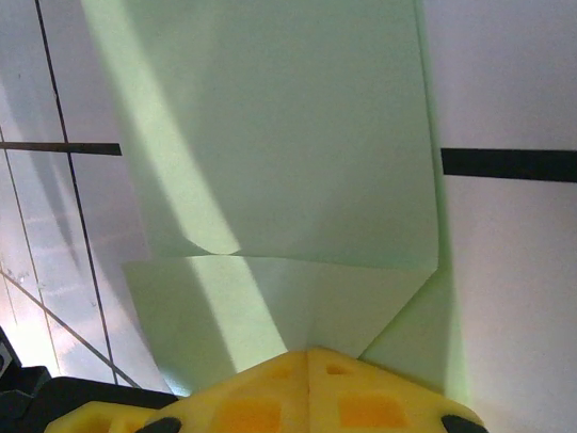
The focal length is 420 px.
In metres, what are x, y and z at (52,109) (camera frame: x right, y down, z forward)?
(-0.095, -0.043, 0.171)

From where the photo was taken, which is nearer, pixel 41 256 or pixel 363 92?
pixel 363 92

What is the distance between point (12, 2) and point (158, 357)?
156 millimetres

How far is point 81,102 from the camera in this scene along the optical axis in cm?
15.0

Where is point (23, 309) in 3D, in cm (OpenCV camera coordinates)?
(-19.2, 6.8, 30.8)

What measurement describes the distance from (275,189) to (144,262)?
7.1cm

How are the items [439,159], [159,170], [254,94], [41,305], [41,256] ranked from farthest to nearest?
[41,305] → [41,256] → [159,170] → [254,94] → [439,159]

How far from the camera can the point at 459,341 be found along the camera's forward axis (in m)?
0.067

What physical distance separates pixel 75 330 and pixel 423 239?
21.5 cm

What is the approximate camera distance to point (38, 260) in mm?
245

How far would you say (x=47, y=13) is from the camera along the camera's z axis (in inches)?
5.98

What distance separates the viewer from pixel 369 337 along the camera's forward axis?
0.263 feet

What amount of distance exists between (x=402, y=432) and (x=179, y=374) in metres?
0.100

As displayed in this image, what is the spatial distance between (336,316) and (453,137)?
42 millimetres

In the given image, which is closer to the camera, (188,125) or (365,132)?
(365,132)

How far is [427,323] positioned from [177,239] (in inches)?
3.04

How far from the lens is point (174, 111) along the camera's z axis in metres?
0.109

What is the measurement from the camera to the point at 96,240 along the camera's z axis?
171 mm

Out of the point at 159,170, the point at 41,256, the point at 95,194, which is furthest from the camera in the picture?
the point at 41,256

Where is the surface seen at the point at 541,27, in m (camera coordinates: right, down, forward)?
(0.031, -0.023, 0.050)

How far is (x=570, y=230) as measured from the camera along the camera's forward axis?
0.173 feet

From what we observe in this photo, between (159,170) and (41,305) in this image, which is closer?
(159,170)

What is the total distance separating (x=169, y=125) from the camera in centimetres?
11.3
